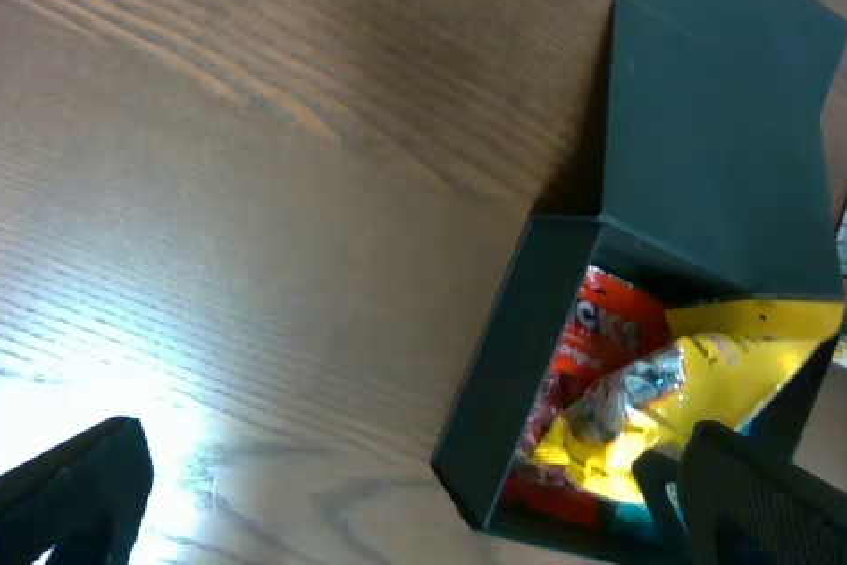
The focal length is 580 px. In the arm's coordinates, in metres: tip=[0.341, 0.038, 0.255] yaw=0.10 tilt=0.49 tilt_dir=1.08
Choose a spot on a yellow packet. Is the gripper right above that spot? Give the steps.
Yellow packet: pixel (746, 344)
Where the gripper would land: (280, 274)
Offset right in the picture ≈ 0.241 m
Offset up in the picture ≈ -0.031 m
Picture right, in the arm's axes = (cos(yaw), sin(yaw)) = (cos(0.10), sin(0.10)) = (0.995, 0.100)
Picture up, in the arm's axes = (-sin(yaw), cos(yaw)) = (-0.100, 0.995)
Move = offset right × picture right + offset up × picture up = 0.241 × (0.995, 0.100) + (-0.031) × (-0.100, 0.995) = (0.243, -0.007) m
Goal = tip + move = (0.341, 0.038) + (0.243, -0.007) = (0.584, 0.031) m
Distance to move = √(0.243² + (-0.007)²) = 0.243 m
Lined up (within 0.02 m)? 0.243 ≥ 0.02, so no
